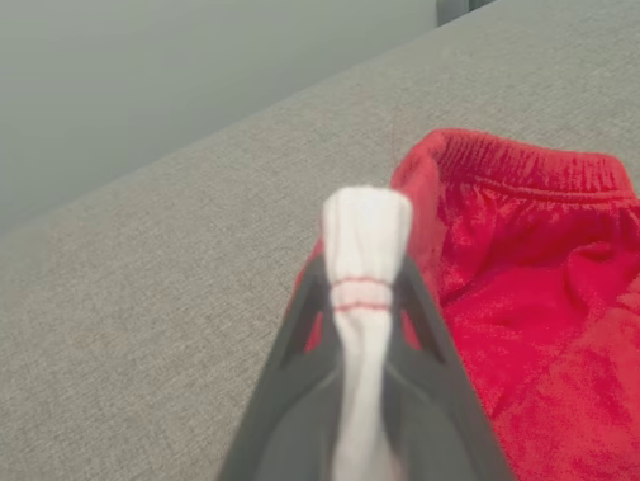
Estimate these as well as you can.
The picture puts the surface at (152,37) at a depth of 59.0 centimetres.
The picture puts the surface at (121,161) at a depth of 64.0 centimetres.
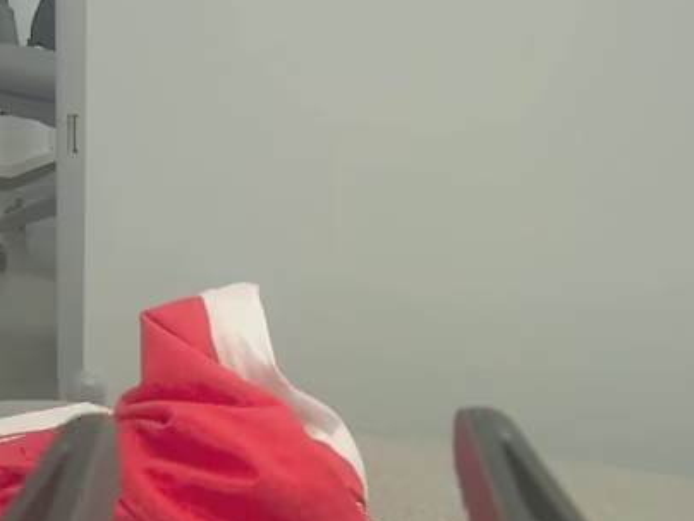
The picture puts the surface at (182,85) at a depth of 76.4 centimetres.
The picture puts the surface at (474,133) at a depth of 75.1 centimetres.
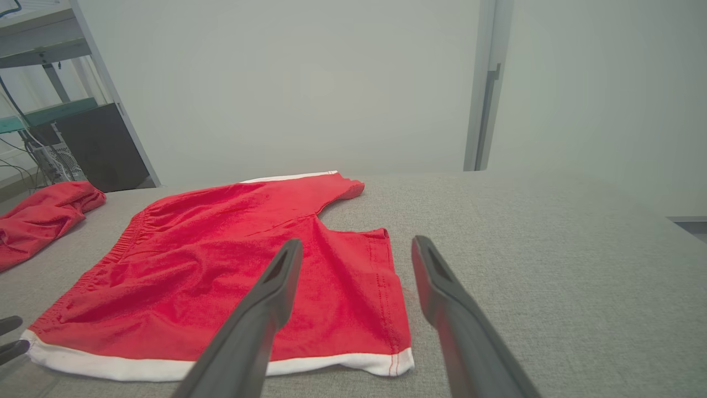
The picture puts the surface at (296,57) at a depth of 64.2 centimetres.
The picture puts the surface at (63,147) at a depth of 111.6 centimetres.
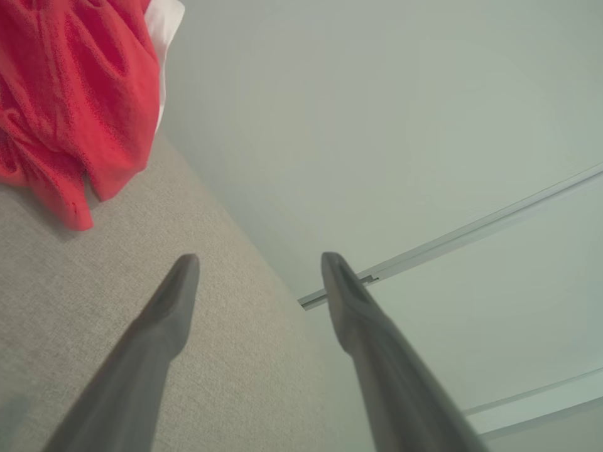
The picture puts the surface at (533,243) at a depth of 94.9 centimetres.
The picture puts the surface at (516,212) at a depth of 88.3 centimetres.
